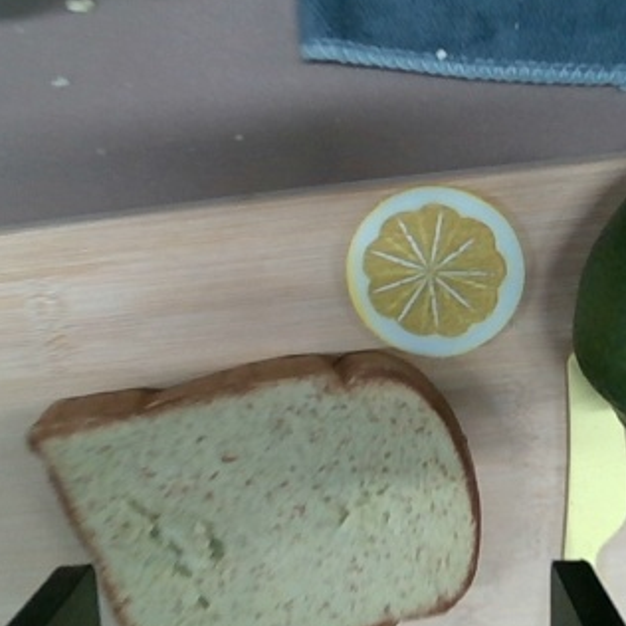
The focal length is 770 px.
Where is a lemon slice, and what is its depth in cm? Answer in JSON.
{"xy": [436, 266], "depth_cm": 25.4}
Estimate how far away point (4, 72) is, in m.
0.252
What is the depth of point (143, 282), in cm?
26.3
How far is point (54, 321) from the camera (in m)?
0.269
